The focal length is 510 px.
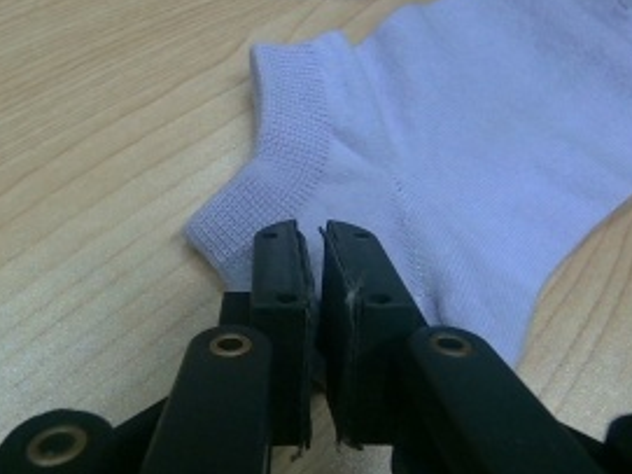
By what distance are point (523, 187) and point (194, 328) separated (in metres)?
0.082

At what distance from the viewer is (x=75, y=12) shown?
0.481ft

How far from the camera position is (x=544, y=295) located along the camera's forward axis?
11.9 centimetres

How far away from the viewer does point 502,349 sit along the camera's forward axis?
0.101m

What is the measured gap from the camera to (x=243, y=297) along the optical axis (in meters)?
0.086

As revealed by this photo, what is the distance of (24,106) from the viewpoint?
0.128 m

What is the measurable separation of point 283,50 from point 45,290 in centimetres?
8.1

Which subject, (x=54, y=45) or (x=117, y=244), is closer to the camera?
(x=117, y=244)

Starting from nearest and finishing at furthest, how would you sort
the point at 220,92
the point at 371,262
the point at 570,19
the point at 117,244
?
the point at 371,262 → the point at 117,244 → the point at 220,92 → the point at 570,19

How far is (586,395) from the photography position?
11.3 centimetres

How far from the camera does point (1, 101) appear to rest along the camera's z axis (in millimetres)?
127

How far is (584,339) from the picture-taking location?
11.9cm

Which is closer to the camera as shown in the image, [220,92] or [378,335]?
[378,335]

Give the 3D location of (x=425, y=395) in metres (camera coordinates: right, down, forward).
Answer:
(0.013, 0.020, 0.064)

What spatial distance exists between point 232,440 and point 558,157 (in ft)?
0.370

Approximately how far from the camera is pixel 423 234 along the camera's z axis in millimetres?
107

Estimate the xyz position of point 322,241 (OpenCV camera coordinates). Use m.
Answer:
(0.001, 0.001, 0.103)

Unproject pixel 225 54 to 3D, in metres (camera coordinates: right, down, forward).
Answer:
(-0.027, -0.053, 0.147)

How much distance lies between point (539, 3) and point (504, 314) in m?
0.116

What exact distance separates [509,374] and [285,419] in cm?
3.1

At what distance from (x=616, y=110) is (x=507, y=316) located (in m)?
0.080

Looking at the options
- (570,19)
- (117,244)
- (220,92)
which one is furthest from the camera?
(570,19)

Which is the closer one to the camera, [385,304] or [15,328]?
[385,304]
